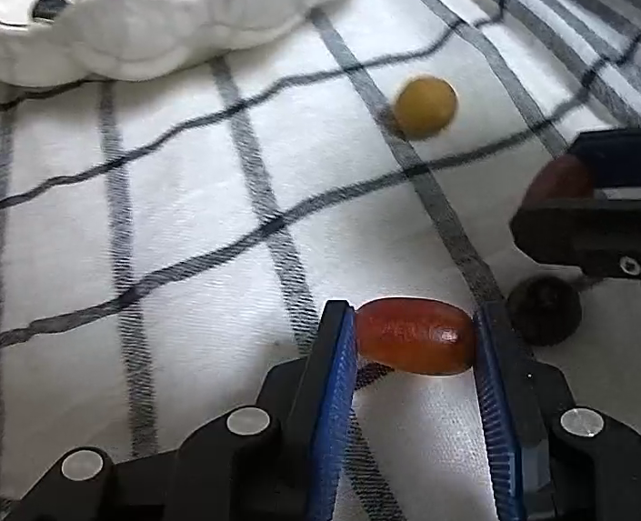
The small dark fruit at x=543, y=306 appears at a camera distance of 150 mm.
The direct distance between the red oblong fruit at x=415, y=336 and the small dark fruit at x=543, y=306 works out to 48 mm.
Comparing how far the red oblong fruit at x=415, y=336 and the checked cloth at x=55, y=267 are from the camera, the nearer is the red oblong fruit.
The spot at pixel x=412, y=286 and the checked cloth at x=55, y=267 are 120 mm apart.
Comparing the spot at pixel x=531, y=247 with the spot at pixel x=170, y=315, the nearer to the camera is the spot at pixel x=531, y=247.
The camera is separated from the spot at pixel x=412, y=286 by 169 mm.
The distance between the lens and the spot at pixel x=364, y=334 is 132 mm.
